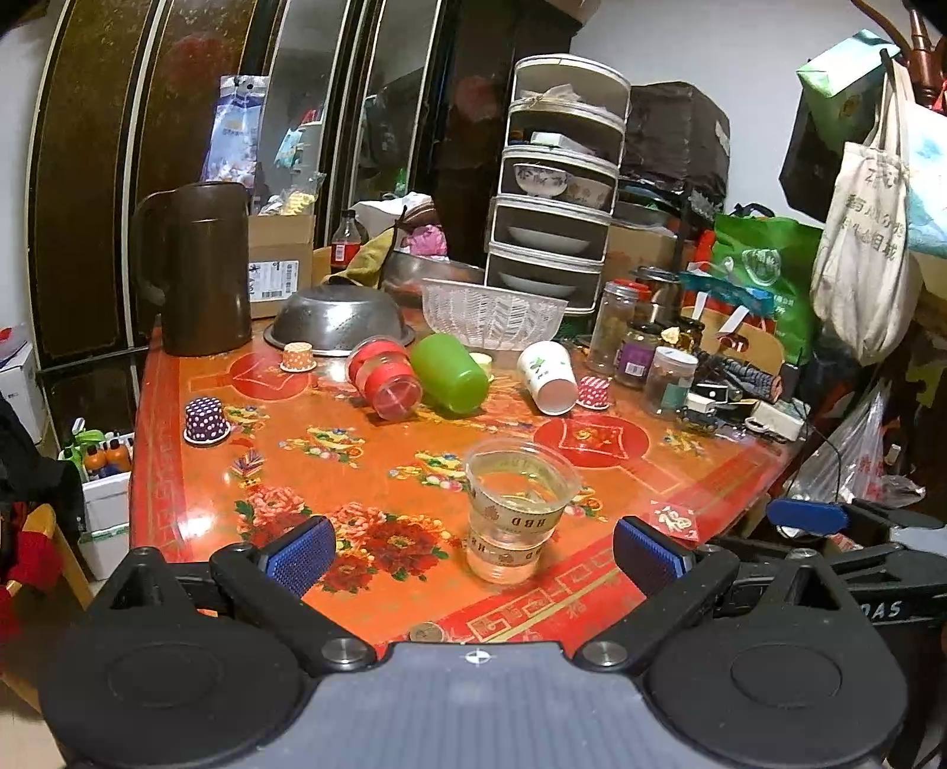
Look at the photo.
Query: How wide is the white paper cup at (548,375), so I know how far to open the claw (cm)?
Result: roughly 6.2 cm
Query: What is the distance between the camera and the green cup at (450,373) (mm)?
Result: roughly 477 mm
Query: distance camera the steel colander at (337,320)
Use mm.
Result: roughly 634 mm
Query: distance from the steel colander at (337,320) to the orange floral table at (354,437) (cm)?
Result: roughly 27.6 cm
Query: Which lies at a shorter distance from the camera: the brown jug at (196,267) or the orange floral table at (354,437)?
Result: the orange floral table
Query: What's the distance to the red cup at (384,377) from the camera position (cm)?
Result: roughly 43.8 cm
